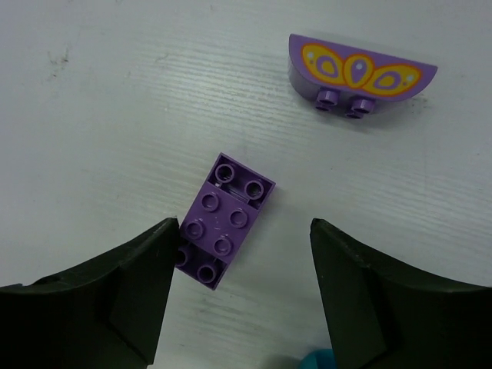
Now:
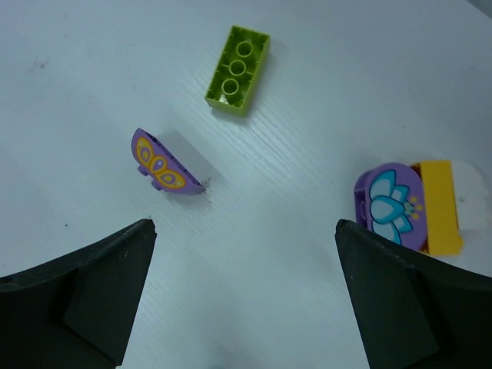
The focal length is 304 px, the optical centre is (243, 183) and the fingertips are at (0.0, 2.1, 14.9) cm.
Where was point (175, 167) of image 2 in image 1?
[390, 59]
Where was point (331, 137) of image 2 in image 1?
out of view
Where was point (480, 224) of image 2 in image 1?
out of view
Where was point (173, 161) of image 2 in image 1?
[378, 54]
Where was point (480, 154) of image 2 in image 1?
out of view
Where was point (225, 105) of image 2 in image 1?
out of view
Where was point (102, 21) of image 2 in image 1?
out of view
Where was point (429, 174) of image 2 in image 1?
out of view
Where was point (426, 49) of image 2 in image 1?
out of view
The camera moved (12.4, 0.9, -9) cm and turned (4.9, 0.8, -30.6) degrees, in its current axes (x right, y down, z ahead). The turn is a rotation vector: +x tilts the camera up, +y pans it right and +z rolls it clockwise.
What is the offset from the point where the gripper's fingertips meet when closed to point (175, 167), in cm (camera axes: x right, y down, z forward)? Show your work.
Match in image 1: (390, 59)
Lens distortion: small
Without the rotation = (390, 59) rotated by (-4.9, -0.8, 30.6) degrees = (417, 175)
Disparity in x = 417 - 175 = 242 px
Pixels from centre = 417 - 243 = 174 px
Depth = (focal length * move right - pixels from centre * move ahead) / disparity = (304 * 12.4 - 174 * (-9)) / 242 = (3769.6 - (-1566)) / 242 = 5335.6 / 242 = 22.0 cm
Right of the camera = (x - centre x) * depth / focal length = (175 - 243) * 22.0 / 304 = -4.9 cm
Down from the camera = (y - centre y) * depth / focal length = (167 - 183) * 22.0 / 304 = -1.2 cm
Offset = (right, down, depth) - fingertips = (-4.9, -1.2, 22.0) - (0.0, 2.1, 14.9) = (-4.9, -3.3, 7.1) cm
Between the fingers? no
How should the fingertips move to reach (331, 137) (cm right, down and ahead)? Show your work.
Match in image 1: out of view, so can't triangulate
Depth by eye ≈ 24.2 cm
Right of the camera = (x - centre x) * depth / focal length = (331 - 243) * 24.2 / 304 = 7.0 cm
Down from the camera = (y - centre y) * depth / focal length = (137 - 183) * 24.2 / 304 = -3.7 cm
Offset = (right, down, depth) - fingertips = (7.0, -3.7, 24.2) - (0.0, 2.1, 14.9) = (7.0, -5.8, 9.3) cm
Between the fingers? no
